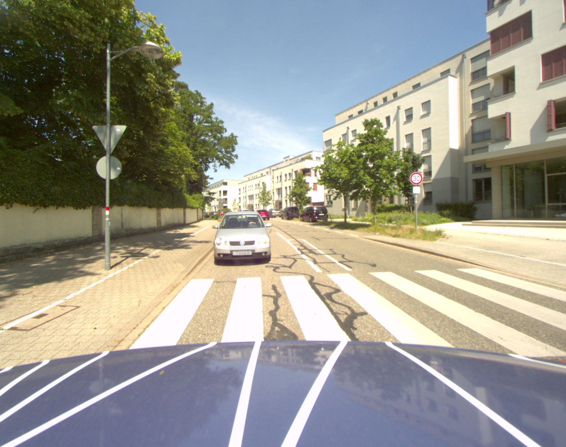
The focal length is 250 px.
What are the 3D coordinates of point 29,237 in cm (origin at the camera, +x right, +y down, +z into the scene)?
(-782, 45, 707)

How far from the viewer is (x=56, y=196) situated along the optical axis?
25.1ft

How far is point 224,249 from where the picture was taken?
6.70 m

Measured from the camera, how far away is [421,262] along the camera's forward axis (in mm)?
7655

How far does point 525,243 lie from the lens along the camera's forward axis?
10.4 meters

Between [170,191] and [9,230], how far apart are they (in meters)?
11.7

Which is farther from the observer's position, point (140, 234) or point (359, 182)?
point (359, 182)

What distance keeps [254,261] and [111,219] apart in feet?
27.0

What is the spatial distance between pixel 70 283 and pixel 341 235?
12006 millimetres

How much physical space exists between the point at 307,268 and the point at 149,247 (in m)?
6.69

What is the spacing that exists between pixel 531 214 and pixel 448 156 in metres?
17.0

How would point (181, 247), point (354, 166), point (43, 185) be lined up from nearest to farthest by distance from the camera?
point (43, 185) < point (181, 247) < point (354, 166)

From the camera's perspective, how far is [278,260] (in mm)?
8086

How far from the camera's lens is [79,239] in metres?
8.89

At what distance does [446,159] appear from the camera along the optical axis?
26.5 metres

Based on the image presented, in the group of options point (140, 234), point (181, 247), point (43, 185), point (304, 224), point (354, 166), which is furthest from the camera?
point (304, 224)

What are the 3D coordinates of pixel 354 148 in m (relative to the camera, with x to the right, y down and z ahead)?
(4.21, -4.60, 15.74)

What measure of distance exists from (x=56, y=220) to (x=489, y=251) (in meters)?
14.3

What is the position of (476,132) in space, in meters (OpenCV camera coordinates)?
(18.06, -8.60, 25.68)

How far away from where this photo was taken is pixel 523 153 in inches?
611

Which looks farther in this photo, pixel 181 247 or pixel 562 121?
pixel 562 121

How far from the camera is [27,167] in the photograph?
6.63m

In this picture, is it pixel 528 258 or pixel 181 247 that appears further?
pixel 181 247
